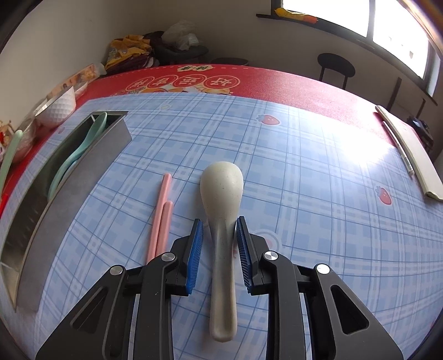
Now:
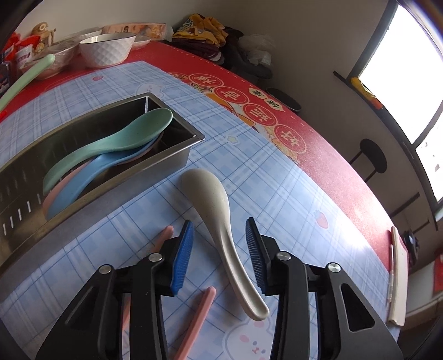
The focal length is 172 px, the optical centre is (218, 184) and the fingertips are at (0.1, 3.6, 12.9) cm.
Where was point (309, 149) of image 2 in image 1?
[244, 80]
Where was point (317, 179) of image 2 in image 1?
[256, 95]
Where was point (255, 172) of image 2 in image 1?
[187, 116]
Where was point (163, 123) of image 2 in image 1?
[103, 119]
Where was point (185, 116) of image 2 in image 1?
[127, 113]
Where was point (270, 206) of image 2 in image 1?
[206, 130]
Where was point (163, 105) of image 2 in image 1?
[103, 112]
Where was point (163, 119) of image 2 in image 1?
[103, 117]
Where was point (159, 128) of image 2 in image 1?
[102, 123]
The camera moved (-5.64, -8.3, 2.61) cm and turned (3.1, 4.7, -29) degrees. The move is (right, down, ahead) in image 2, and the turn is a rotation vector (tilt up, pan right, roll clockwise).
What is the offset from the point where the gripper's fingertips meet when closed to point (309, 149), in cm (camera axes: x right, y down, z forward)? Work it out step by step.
In image 1: (244, 80)
Lens distortion: large, but it has little effect on this depth
With the camera's turn undone = (244, 80) rotated by (-3.1, -4.7, 29) degrees = (272, 115)
Parallax in x = 272 − 309 = -37 px
Pixels from centre = 272 − 218 = 54 px
Depth = (focal length × move right − pixels from centre × move ahead) / parallax = (172 × (-5.64) − 54 × 2.61) / (-37) = (-970.08 − 140.94) / (-37) = -1111.02 / (-37) = 30.0 cm
Right of the camera ≈ 18.0 cm
Down from the camera ≈ -6.8 cm
From the fingertips = (right, down, depth) − fingertips = (18.0, -6.8, 30.0) − (0.1, 3.6, 12.9) = (17.9, -10.4, 17.1) cm
Between the fingers? no
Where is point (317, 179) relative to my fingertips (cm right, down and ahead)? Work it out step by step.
In image 1: (256, 95)
Lens distortion: too large to triangulate
Depth by eye ≈ 24.4 cm
Right of the camera ≈ 16.1 cm
Down from the camera ≈ -0.8 cm
From the fingertips = (right, down, depth) − fingertips = (16.1, -0.8, 24.4) − (0.1, 3.6, 12.9) = (16.0, -4.4, 11.5) cm
Between the fingers? no
